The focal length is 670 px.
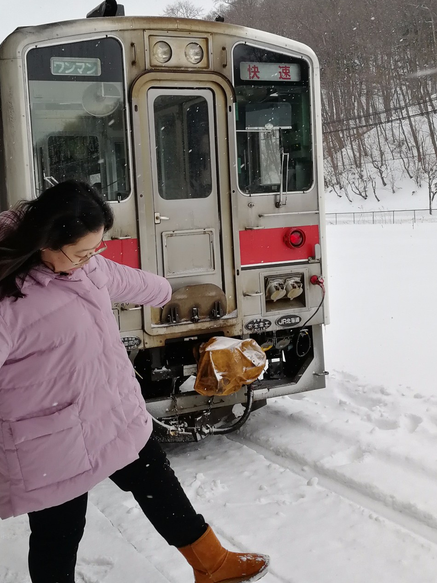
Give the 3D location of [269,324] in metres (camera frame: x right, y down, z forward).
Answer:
(0.38, 0.24, 5.15)

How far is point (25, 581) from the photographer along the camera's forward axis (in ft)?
10.6

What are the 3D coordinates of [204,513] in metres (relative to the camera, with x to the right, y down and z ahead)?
(-0.09, 1.27, 3.99)

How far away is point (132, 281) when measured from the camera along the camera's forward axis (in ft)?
9.06

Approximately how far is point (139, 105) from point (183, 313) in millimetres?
1487

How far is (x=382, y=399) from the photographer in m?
5.92

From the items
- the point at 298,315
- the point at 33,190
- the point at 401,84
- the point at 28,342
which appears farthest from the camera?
the point at 401,84

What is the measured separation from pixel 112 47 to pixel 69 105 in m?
0.51

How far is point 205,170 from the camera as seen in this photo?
194 inches

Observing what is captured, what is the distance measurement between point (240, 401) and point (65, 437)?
2.87m

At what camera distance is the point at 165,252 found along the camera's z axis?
4790 mm

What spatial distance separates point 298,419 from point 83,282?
3.51 meters

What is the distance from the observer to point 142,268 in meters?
4.67

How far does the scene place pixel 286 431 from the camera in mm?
5264

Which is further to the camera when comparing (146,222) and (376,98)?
(376,98)

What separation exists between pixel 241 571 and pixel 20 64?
3.33m

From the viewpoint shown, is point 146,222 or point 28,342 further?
point 146,222

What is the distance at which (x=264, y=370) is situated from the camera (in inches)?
188

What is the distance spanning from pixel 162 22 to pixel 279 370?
2799 mm

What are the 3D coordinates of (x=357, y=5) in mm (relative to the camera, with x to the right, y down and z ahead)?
(8486, -17496, 40944)

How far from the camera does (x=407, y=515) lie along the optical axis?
389 cm

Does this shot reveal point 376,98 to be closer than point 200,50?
No

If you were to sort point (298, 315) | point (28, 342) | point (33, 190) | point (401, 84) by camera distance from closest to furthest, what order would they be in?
point (28, 342)
point (33, 190)
point (298, 315)
point (401, 84)
